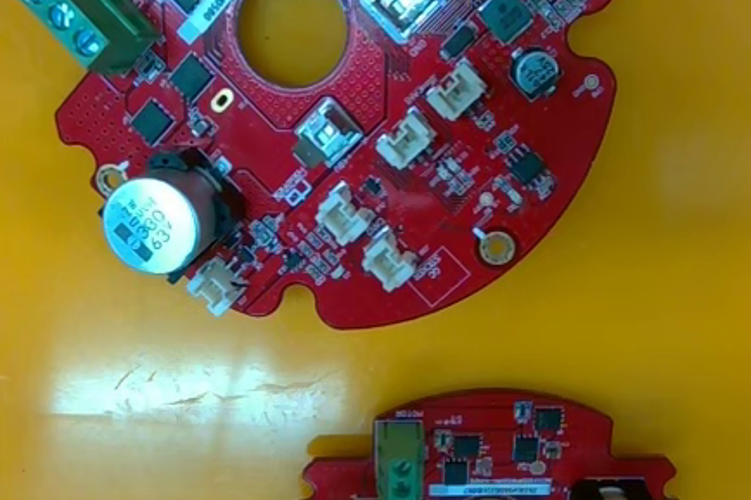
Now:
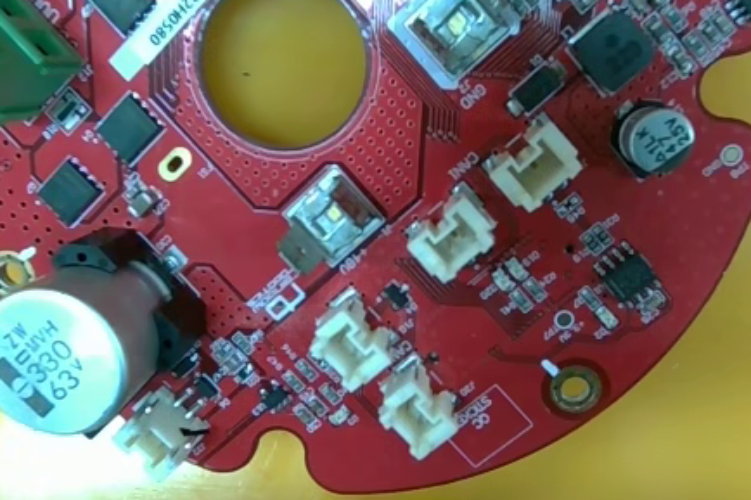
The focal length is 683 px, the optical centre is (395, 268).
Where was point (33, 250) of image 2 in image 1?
[127, 163]
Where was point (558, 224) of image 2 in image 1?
[478, 132]
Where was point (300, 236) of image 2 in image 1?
[306, 146]
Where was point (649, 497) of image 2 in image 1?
[572, 346]
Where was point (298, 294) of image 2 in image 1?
[307, 187]
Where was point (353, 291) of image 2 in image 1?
[344, 183]
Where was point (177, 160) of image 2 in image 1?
[223, 97]
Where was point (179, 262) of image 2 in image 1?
[226, 167]
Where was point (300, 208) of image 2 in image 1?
[306, 127]
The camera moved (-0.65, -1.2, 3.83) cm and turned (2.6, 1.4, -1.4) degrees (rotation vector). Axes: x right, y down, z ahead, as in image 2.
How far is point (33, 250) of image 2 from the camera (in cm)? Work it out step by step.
Match in image 1: (127, 163)
Lens distortion: small
With the camera's turn undone = (127, 163) rotated by (-2.6, -1.4, 1.4) degrees = (112, 187)
Parallax in x = 112 - 33 = 79 px
Pixels from centre = 112 - 395 = -283 px
Depth = (focal length * move right - pixels from centre * move ahead) / parallax = (683 * (-0.65) - (-283) * 3.83) / 79 = (-443.95 - (-1083.89)) / 79 = 639.94 / 79 = 8.1 cm
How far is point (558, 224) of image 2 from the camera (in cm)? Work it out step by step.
Match in image 1: (478, 132)
Lens distortion: small
With the camera's turn undone = (478, 132) rotated by (-2.6, -1.4, 1.4) degrees = (463, 166)
Parallax in x = 463 - 558 = -95 px
Pixels from centre = 463 - 395 = 68 px
Depth = (focal length * move right - pixels from centre * move ahead) / parallax = (683 * (-0.65) - 68 * 3.83) / (-95) = (-443.95 - 260.44) / (-95) = -704.39 / (-95) = 7.4 cm
